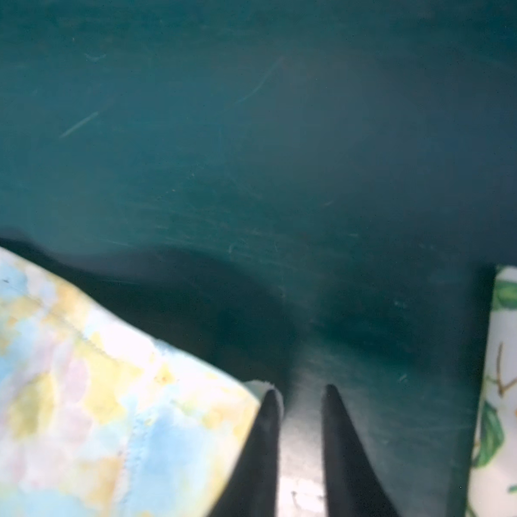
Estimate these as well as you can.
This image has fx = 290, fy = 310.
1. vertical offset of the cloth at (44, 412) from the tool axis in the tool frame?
Move 2.9 centimeters down.
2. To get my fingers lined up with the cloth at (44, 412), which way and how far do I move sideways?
10.5 centimeters left, roughly.
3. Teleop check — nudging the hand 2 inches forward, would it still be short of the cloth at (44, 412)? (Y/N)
N.
